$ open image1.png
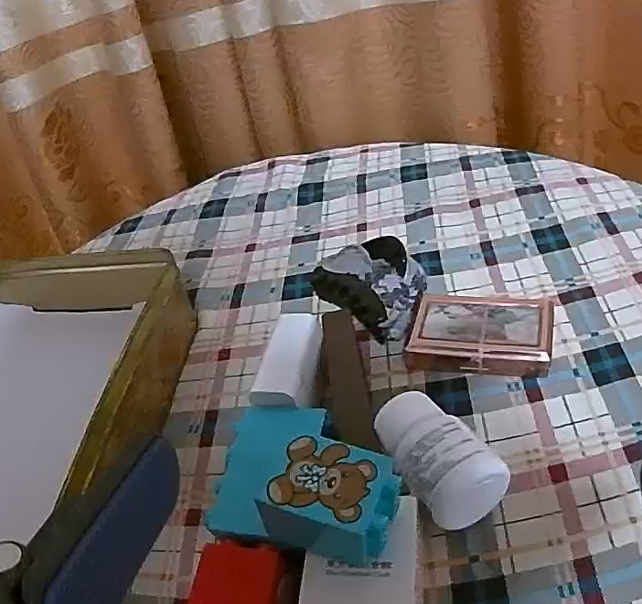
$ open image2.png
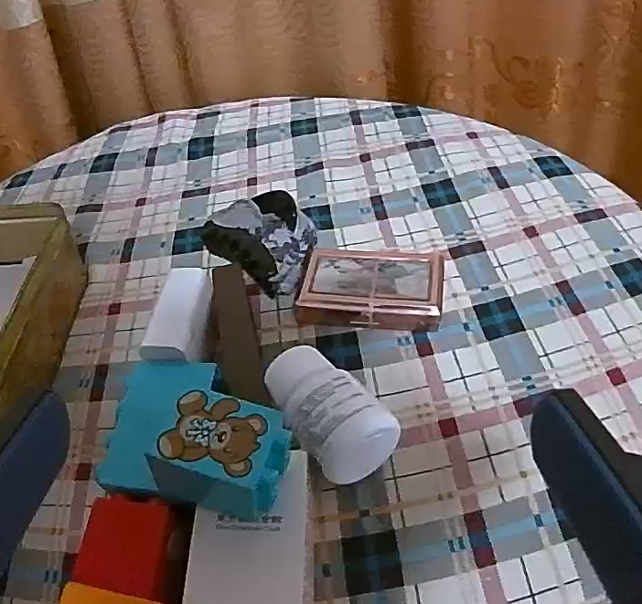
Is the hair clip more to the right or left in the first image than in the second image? Right
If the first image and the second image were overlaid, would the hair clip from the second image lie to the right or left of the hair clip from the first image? Left
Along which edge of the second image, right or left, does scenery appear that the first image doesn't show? Right
